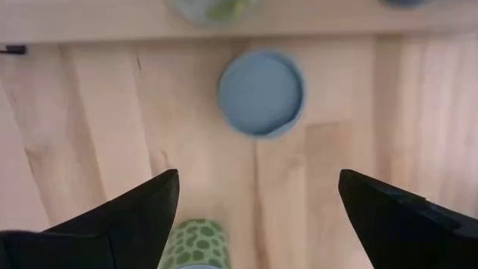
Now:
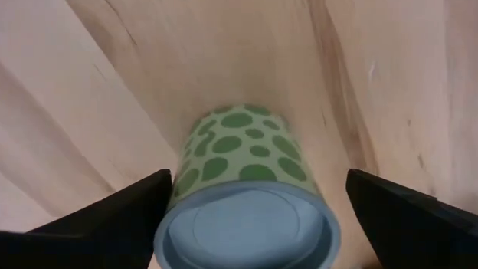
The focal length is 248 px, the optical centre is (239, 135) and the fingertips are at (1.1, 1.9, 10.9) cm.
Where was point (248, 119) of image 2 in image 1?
[212, 232]
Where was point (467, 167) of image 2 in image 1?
out of view
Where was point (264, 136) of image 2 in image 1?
[219, 244]
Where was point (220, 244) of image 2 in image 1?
out of view
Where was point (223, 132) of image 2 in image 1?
[201, 236]
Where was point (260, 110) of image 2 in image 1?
[217, 227]
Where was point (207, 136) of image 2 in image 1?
[192, 235]
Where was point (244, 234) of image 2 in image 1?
out of view
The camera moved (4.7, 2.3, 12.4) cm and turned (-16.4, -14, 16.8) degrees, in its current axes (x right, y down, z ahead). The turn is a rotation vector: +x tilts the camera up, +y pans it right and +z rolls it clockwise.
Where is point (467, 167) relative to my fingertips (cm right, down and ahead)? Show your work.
In image 1: out of view, so can't triangulate
Depth by eye ≈ 15.8 cm
Right of the camera ≈ 14.7 cm
Down from the camera ≈ 2.0 cm
Offset = (right, down, depth) - fingertips = (14.7, 2.0, 15.8) - (1.1, 1.9, 10.9) = (13.6, 0.1, 4.9) cm
Would the fingertips close on that exact spot? no
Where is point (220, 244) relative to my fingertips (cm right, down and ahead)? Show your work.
In image 1: out of view, so can't triangulate
Depth by eye ≈ 9.8 cm
Right of the camera = (x - centre x) * depth / focal length = (220 - 239) * 9.8 / 248 = -0.8 cm
Down from the camera = (y - centre y) * depth / focal length = (244 - 135) * 9.8 / 248 = 4.3 cm
Offset = (right, down, depth) - fingertips = (-0.8, 4.3, 9.8) - (1.1, 1.9, 10.9) = (-1.9, 2.4, -1.1) cm
Would the fingertips close on that exact spot? no
